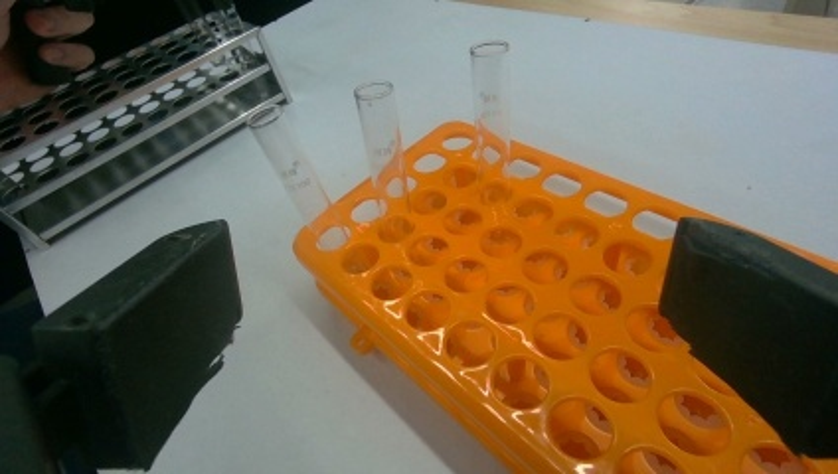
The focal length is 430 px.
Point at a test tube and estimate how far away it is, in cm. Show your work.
Position in the image: (374, 93)
Edges: (365, 151), (400, 144)
Size in pixels = √((400 − 365)² + (151 − 144)²) = 36 px
Real size ≈ 1.4 cm
Distance from the camera = focal length × real size / size in pixels = 430 × 1.4 / 36 = 16.7 cm
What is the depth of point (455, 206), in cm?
20.6
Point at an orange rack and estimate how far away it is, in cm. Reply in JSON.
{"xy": [501, 301], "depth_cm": 16.9}
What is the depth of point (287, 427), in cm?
20.1
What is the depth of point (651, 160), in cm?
26.8
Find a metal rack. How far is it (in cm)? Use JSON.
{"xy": [155, 105], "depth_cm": 37.3}
